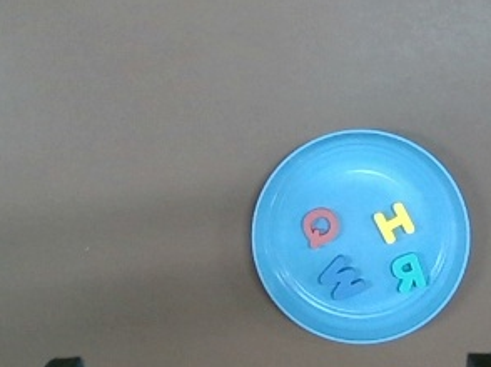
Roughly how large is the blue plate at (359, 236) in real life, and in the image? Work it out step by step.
Actual size ≈ 19.5 cm
Edges: (253, 236), (468, 236)
Size in pixels = 468 - 253 = 215 px
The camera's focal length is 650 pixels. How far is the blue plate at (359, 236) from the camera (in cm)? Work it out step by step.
Distance from the camera = focal length × actual size / size in pixels = 650 × 19.5 / 215 = 59.0 cm
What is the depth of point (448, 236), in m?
0.591
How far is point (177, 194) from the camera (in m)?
0.612
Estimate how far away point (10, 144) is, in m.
0.617
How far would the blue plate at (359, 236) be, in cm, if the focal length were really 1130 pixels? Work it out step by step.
Distance from the camera = focal length × actual size / size in pixels = 1130 × 19.5 / 215 = 102.5 cm
